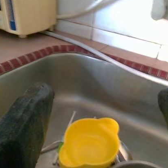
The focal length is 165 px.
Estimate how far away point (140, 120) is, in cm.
39.3
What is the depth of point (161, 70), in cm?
35.5
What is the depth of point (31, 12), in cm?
37.4
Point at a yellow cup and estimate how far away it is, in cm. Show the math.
Position in the image: (88, 148)
Endpoints: (60, 146), (120, 144)
Apparent span = sqrt((120 - 60)**2 + (146 - 144)**2) = 60 px
Actual span ~ 11.0 cm
Distance = focal length * actual span / apparent span = 165 * 11.0 / 60 = 30.2 cm
